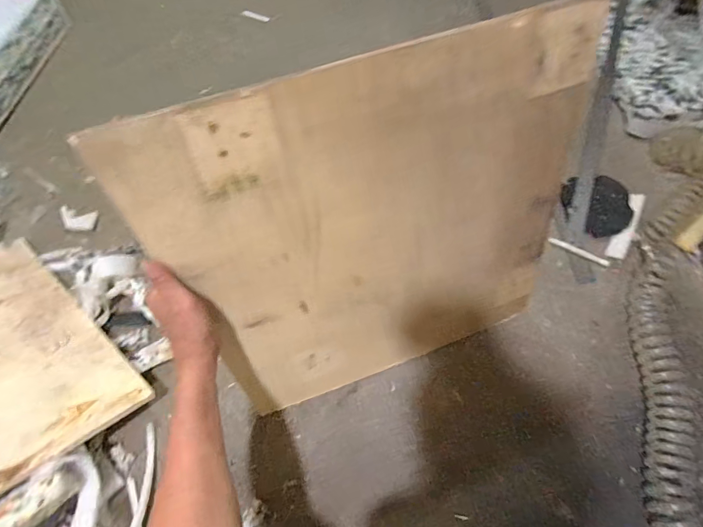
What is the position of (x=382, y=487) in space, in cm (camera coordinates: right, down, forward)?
(4.8, 34.9, 56.9)

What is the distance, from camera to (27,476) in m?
0.476

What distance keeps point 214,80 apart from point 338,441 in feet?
3.761

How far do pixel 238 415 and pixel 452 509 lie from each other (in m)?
0.373

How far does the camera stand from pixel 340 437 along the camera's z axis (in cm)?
60.0

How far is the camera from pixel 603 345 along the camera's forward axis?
65.8 centimetres

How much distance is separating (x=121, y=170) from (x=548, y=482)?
0.702 m

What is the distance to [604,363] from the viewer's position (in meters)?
0.645

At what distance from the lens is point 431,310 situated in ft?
1.995

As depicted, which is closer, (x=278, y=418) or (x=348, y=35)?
(x=278, y=418)

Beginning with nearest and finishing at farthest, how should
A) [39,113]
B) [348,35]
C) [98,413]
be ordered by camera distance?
[98,413], [39,113], [348,35]

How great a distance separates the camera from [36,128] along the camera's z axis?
105.3 cm

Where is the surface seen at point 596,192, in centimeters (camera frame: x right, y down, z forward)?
(51.0, -14.8, 78.6)

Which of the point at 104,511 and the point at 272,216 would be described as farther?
the point at 104,511

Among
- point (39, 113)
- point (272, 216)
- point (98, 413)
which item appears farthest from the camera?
point (39, 113)

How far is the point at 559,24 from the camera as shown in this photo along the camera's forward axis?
37.5cm

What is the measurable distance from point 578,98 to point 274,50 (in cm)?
105.8

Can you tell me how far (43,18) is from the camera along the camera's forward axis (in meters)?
1.102

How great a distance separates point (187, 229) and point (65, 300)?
0.489 metres

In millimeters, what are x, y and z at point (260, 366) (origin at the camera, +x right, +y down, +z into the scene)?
(-132, 149, 533)

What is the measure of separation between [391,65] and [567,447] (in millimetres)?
616

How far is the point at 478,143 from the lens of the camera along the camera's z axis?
426 millimetres

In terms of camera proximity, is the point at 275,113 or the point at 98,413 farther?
the point at 98,413
